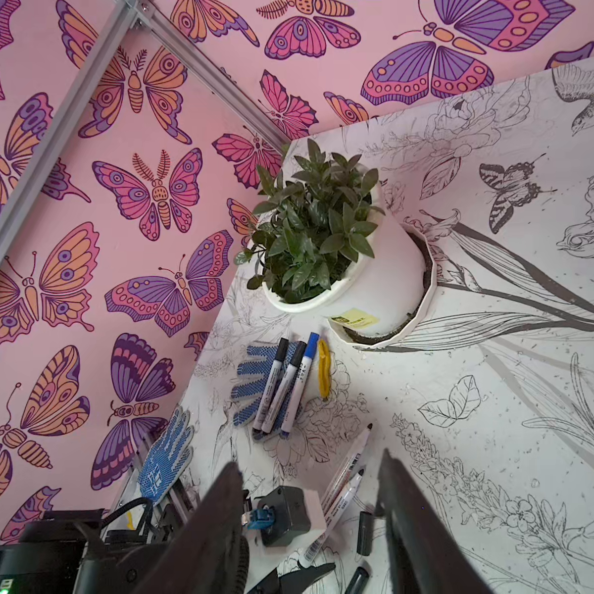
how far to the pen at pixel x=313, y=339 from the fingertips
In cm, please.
38.6 centimetres, roughly.
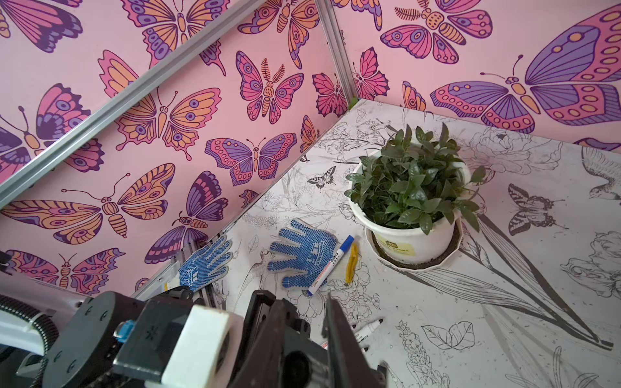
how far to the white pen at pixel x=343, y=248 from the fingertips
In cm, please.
36.4 centimetres, roughly.
